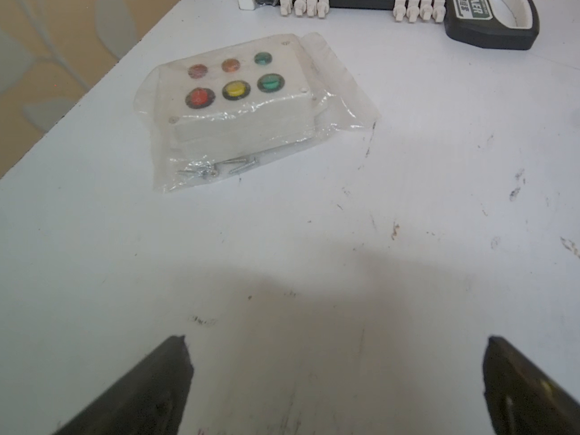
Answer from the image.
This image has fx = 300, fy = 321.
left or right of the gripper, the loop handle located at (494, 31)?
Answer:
Right.
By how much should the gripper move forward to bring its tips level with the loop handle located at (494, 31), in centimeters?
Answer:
21.3 centimeters.
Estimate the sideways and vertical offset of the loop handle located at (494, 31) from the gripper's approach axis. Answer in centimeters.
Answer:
13.3 centimeters to the right, 8.1 centimeters up.
